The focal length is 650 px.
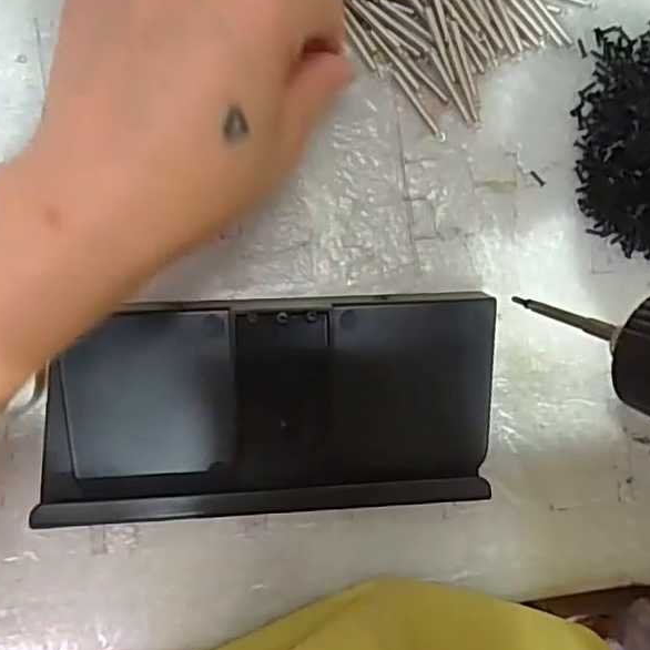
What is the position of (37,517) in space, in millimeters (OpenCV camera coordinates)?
(-102, 68, 230)

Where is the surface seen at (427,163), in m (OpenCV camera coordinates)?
(0.043, -0.067, 0.272)

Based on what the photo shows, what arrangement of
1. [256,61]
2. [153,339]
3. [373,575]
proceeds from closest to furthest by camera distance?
[256,61] → [153,339] → [373,575]

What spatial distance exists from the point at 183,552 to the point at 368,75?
0.686ft

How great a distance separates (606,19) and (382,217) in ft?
0.424

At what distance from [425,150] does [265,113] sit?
0.108 meters

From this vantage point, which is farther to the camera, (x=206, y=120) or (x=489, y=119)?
(x=489, y=119)

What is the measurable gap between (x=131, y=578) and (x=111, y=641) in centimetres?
2.6

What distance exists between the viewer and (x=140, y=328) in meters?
0.243

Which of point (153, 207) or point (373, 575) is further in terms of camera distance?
point (373, 575)

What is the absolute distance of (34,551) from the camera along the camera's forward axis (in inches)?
10.00

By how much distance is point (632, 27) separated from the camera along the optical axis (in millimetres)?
280

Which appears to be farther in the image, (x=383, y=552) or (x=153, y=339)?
(x=383, y=552)

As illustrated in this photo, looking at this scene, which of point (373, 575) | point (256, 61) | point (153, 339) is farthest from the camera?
point (373, 575)

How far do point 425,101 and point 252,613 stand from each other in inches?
8.72

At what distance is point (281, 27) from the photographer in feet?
0.569

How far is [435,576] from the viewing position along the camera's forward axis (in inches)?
10.73

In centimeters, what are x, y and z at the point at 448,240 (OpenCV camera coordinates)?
(5.2, -3.6, 27.5)

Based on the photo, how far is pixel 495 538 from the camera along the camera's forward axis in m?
0.272

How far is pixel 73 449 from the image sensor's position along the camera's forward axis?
0.796 feet

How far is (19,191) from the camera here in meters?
0.167

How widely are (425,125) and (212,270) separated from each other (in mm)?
106

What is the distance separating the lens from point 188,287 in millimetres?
260
